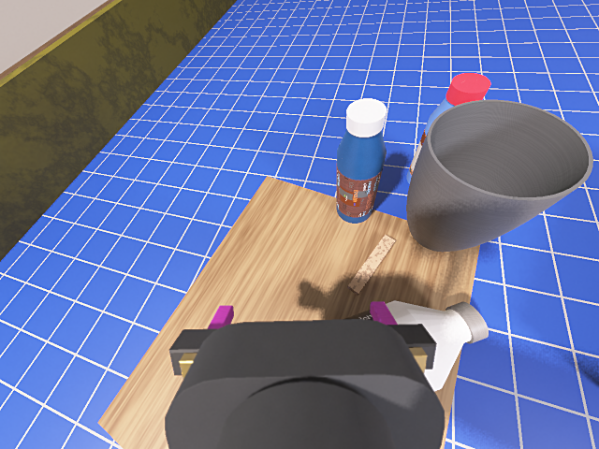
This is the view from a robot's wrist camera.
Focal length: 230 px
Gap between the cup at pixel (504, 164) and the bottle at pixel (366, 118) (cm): 2.6
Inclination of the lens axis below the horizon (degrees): 60
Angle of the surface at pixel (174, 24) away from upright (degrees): 0
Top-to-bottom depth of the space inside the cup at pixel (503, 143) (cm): 12.4
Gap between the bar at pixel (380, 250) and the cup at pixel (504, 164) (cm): 1.9
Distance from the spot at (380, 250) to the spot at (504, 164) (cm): 13.8
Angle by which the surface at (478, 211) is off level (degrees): 89
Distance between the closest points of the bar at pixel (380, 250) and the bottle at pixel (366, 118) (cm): 3.1
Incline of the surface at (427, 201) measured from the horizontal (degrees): 87
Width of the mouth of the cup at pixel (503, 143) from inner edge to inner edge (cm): 9.4
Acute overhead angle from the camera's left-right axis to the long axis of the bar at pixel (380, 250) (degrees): 50
